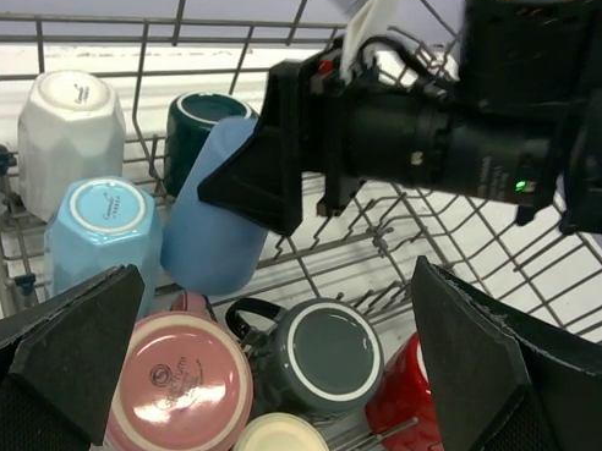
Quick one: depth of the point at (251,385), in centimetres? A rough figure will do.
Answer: 27 centimetres from the camera.
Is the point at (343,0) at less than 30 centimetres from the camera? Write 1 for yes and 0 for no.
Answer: 1
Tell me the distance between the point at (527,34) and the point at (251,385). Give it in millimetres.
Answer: Roughly 224 millimetres in a straight line.
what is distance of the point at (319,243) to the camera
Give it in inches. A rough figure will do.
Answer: The depth is 21 inches.
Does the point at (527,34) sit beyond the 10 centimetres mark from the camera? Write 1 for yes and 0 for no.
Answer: 1
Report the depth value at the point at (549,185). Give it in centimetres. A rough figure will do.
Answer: About 24 centimetres.
